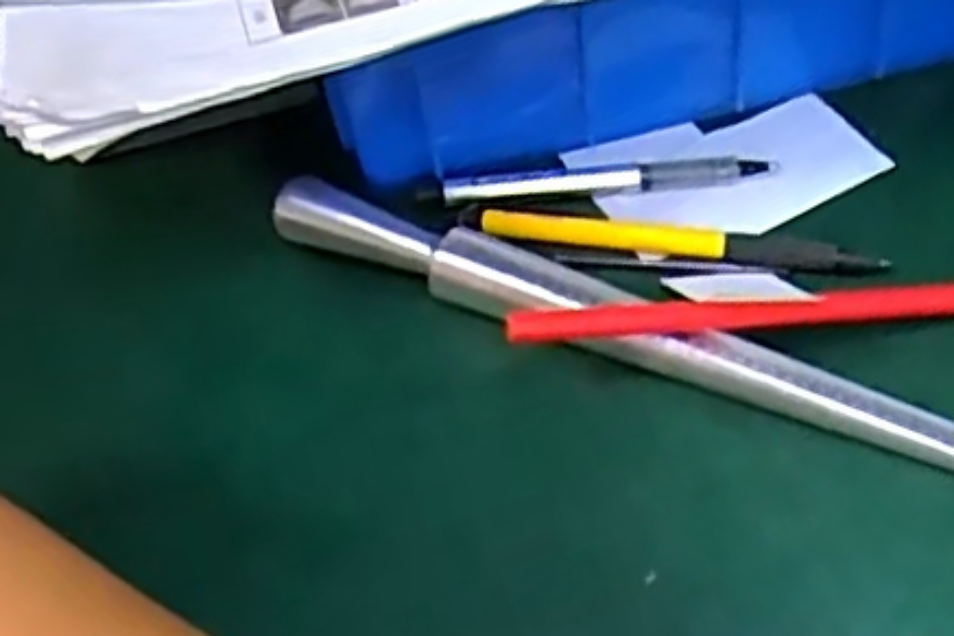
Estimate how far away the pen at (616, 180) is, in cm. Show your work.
Edges: (416, 194), (772, 167)
Physical size parallel to the image plane ≈ 12.4 cm
Size in pixels = √((772 − 416)² + (194 − 167)²) = 357 px
Focal length ≈ 1240 px
Distance = focal length × physical size / size in pixels = 1240 × 12.4 / 357 = 43.1 cm
